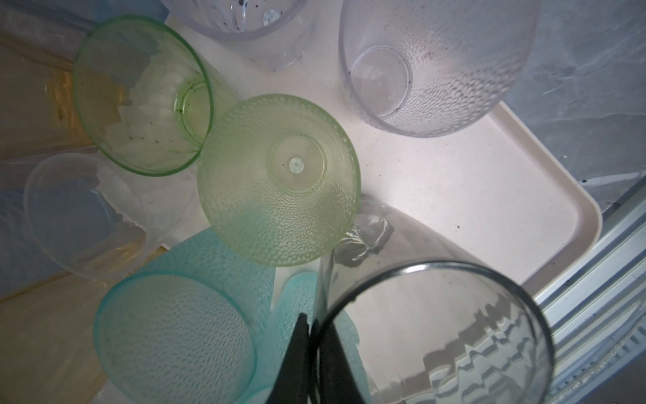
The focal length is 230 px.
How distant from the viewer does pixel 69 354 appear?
0.386 ft

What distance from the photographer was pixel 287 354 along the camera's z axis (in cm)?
7.3

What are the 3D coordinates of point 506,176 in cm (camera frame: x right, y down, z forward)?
(16.8, -1.8, 19.8)

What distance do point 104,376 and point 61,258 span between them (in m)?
0.07

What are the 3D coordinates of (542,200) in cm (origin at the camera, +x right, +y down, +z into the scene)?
(20.3, 0.2, 20.2)

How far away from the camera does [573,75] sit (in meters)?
0.18

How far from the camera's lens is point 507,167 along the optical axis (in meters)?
0.20

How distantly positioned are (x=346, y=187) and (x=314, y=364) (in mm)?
66

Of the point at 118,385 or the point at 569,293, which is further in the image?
the point at 569,293

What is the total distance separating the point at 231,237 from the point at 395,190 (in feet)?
0.49

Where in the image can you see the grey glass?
(436, 332)

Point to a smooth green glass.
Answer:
[143, 94]

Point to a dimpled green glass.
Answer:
(279, 178)

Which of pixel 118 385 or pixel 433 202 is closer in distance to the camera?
pixel 118 385

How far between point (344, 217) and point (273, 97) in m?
0.06

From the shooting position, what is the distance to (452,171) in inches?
7.82

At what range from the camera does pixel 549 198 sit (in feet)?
0.66

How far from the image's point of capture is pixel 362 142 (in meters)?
0.20

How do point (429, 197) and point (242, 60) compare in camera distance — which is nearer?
point (242, 60)

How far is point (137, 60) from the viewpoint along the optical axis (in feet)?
0.44
